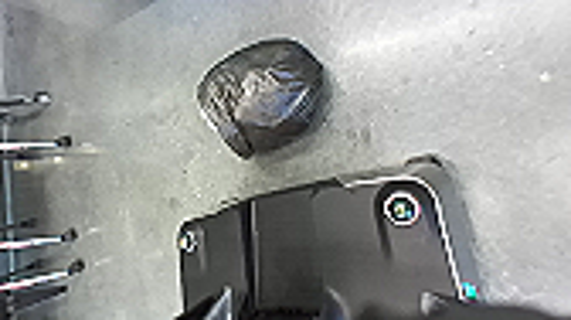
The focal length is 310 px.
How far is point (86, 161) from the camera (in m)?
1.588
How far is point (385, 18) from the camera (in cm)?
79.7
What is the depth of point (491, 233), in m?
0.684
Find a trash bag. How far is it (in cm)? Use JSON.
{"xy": [260, 90], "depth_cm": 76.2}
